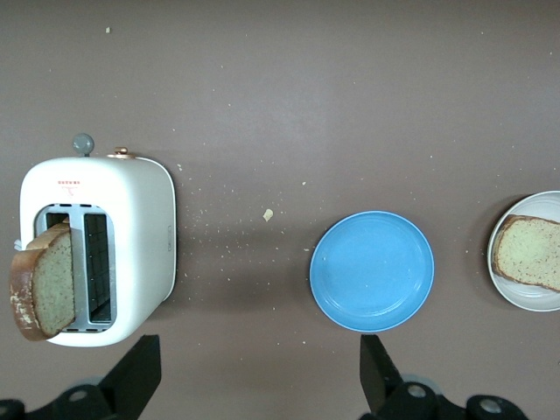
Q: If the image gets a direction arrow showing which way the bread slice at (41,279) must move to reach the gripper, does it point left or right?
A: right
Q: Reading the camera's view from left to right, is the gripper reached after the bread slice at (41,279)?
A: yes
